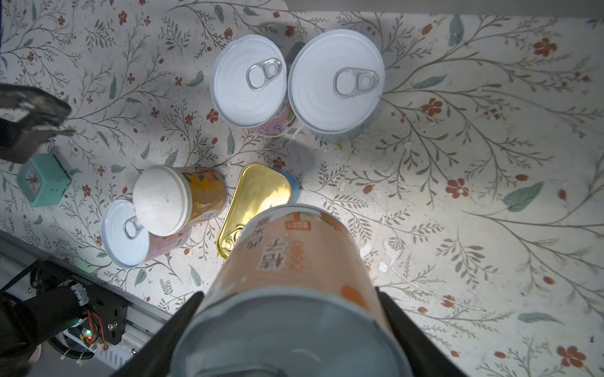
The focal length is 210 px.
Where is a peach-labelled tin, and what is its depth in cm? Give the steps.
Position in the image: (179, 197)
Edge pixels: (167, 166), (191, 224)
Apparent size = sqrt((191 - 167)**2 + (224 - 166)**2) = 63 px
Real size ~ 5.8 cm
Depth = focal length * real size / apparent size = 210 * 5.8 / 63 = 19.3 cm
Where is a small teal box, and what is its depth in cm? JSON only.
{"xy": [42, 181], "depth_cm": 32.2}
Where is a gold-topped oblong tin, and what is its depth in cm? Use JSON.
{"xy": [267, 189], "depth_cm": 20.2}
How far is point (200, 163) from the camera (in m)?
0.277
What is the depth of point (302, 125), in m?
0.237
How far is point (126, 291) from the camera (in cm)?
33.1
